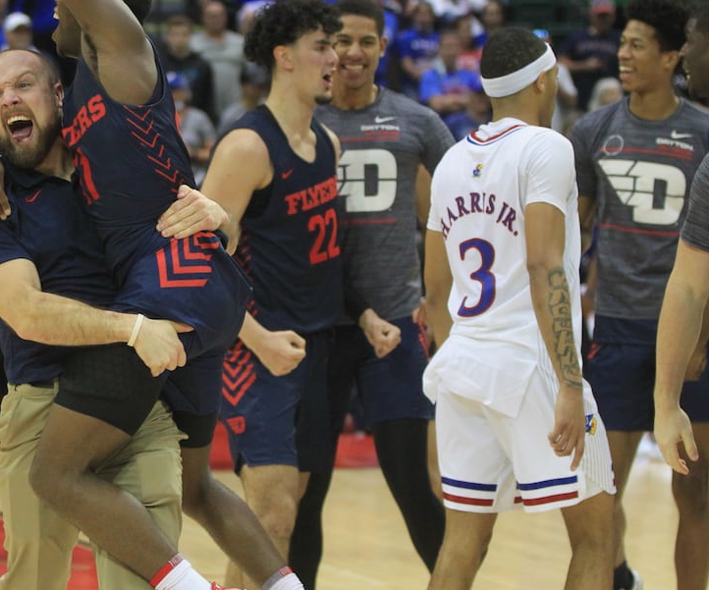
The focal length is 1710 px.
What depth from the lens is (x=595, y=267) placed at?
6.54 metres

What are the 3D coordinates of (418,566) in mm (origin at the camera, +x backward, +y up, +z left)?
(-8202, -1303, -308)

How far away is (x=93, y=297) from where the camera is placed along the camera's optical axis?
14.5ft

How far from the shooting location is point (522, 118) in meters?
5.15

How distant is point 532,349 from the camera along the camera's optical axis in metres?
4.99

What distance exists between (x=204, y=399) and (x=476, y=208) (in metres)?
1.00

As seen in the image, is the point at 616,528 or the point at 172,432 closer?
the point at 172,432

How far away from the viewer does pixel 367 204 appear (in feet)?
20.5

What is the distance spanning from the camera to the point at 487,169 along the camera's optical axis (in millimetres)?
5017

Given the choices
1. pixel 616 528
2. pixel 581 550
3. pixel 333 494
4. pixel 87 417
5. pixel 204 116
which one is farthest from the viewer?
pixel 204 116

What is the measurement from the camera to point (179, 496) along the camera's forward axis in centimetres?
449

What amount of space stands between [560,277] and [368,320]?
1186 mm

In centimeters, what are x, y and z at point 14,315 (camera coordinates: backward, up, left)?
(-422, -5, 85)

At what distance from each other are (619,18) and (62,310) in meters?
13.7

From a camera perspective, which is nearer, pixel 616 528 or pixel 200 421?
pixel 200 421

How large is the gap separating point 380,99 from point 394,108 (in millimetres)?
73

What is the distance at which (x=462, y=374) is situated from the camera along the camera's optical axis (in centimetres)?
503

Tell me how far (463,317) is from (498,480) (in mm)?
493

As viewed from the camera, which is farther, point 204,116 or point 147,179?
point 204,116

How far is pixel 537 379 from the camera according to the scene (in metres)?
4.97

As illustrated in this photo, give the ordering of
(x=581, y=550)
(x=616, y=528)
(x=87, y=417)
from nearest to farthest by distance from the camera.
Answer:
(x=87, y=417)
(x=581, y=550)
(x=616, y=528)

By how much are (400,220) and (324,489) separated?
102 centimetres

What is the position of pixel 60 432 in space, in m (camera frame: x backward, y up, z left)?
(-4.25, -0.34, 0.74)
